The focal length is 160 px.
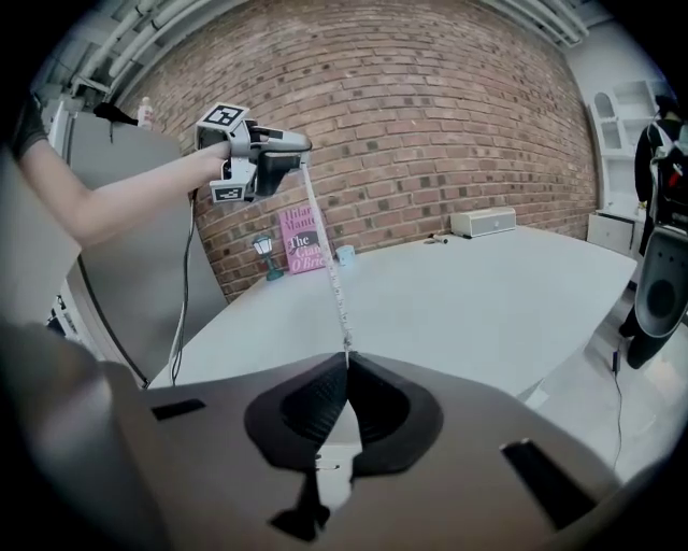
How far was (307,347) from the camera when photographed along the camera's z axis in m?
0.229

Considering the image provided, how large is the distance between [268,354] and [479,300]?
35.1 cm

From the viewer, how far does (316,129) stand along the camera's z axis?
0.491 meters

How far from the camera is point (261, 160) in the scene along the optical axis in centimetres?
23.6

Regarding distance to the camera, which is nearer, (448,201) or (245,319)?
(245,319)

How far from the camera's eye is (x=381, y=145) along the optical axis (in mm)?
519

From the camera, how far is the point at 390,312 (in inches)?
10.27

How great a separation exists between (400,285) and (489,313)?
17.7 centimetres

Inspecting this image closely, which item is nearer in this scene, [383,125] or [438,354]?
[438,354]

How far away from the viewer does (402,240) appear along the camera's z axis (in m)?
0.653

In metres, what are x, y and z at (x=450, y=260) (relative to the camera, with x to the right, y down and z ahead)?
(0.265, -0.032, 0.379)

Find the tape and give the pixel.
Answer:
(332,276)

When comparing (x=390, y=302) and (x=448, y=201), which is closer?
(x=390, y=302)

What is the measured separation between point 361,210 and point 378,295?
410 mm

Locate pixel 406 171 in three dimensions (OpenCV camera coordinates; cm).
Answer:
(22.8, -39.8, 55.4)

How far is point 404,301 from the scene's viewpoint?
0.277 meters

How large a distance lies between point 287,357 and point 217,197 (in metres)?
0.266

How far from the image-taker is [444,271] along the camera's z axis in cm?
33.9
